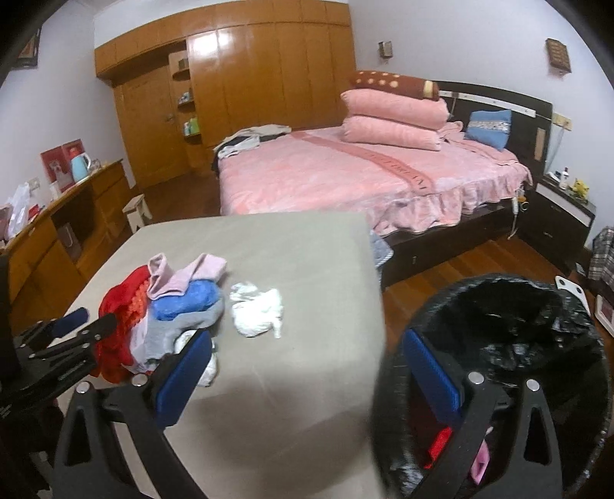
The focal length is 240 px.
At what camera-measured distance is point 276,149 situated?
4.223ft

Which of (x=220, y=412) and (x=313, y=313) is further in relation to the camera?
(x=313, y=313)

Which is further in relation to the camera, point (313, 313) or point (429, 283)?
point (429, 283)

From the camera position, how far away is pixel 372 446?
150 millimetres

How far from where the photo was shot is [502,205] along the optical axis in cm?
99.9

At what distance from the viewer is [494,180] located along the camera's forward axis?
0.907 m

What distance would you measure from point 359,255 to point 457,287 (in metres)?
0.159

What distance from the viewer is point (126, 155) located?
8.603 feet

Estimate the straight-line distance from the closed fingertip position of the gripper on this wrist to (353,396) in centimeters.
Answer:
11.6

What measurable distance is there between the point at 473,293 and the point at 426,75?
8.837ft

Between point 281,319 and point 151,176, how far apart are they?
396.8cm

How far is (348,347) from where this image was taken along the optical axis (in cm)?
23.5

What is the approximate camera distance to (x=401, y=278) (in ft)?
3.236

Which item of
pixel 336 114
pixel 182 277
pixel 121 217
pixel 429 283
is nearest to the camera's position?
pixel 182 277

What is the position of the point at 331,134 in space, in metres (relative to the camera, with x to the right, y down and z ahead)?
(0.188, -0.983, 1.632)

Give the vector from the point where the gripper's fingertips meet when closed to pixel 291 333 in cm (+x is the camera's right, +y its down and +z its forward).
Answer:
(-1.9, 4.4, 12.5)

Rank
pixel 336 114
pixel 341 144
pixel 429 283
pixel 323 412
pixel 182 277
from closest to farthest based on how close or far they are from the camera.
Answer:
1. pixel 323 412
2. pixel 182 277
3. pixel 429 283
4. pixel 341 144
5. pixel 336 114

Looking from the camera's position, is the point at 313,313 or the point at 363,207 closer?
the point at 313,313

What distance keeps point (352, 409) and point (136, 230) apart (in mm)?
2320

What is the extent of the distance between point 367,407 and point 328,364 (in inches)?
2.36

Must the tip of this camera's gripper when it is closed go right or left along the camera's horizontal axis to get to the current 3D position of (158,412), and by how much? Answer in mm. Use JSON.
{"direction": "left", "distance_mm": 51}

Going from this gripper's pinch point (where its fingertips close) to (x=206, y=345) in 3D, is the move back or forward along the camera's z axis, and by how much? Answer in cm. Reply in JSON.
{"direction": "back", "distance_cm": 2.5}

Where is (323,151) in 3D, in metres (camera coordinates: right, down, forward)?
(0.084, -0.569, 1.129)

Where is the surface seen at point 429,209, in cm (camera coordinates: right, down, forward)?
(47.7, -20.3, 81.5)

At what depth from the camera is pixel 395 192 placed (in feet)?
2.450

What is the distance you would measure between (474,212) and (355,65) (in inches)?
127.73

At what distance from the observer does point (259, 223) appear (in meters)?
0.464
